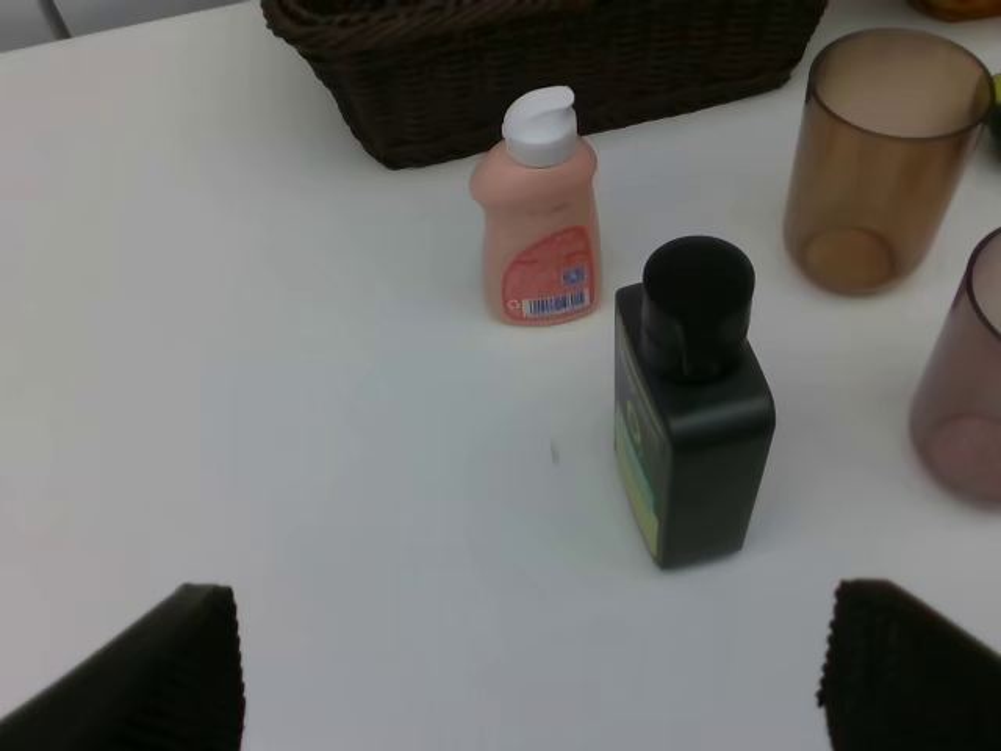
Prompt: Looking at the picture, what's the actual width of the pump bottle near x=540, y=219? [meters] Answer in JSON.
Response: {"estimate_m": 0.048}

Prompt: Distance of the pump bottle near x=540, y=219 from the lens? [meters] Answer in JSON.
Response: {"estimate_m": 0.398}

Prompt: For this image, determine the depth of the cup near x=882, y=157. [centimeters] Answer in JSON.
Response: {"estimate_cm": 36.5}

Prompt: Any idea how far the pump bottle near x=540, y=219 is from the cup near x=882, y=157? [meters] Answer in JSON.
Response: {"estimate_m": 0.134}

